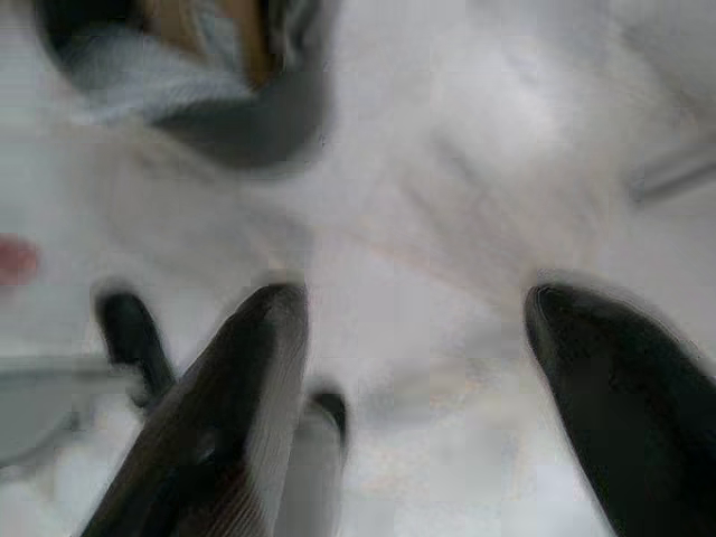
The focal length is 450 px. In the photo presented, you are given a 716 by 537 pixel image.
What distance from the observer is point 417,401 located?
2.062 ft

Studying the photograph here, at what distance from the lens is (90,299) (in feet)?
2.21

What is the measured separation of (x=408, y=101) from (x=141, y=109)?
390 millimetres

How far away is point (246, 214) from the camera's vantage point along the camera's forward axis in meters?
0.67

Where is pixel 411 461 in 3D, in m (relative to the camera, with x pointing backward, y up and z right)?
(-0.624, -0.276, 0.075)

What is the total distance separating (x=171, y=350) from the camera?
25.94 inches

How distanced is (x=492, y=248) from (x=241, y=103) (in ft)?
1.31

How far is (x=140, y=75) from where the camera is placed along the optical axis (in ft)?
1.25

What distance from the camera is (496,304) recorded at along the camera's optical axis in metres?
0.64

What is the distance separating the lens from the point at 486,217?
2.106ft

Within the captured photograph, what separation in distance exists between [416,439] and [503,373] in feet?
0.50

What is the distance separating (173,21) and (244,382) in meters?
0.53

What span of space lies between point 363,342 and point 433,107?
13.84 inches

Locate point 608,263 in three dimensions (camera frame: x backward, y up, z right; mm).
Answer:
(-631, -1, 353)

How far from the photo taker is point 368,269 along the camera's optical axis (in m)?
0.65

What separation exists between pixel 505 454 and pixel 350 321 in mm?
281

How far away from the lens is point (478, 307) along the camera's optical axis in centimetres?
63.5

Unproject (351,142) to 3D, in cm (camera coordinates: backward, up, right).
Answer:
(-65.5, 17.4, -0.8)
